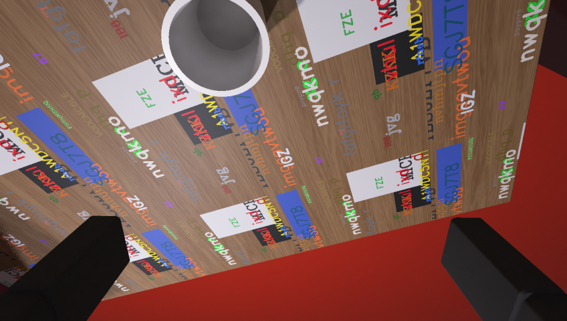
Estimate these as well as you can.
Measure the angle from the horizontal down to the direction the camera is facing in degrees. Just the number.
51
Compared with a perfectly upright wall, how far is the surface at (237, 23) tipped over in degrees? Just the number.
90
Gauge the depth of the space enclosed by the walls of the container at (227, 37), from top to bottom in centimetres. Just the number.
7
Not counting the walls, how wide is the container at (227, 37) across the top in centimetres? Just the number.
6
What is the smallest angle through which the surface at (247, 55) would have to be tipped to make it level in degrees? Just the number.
87
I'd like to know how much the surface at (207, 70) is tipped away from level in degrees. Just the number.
87
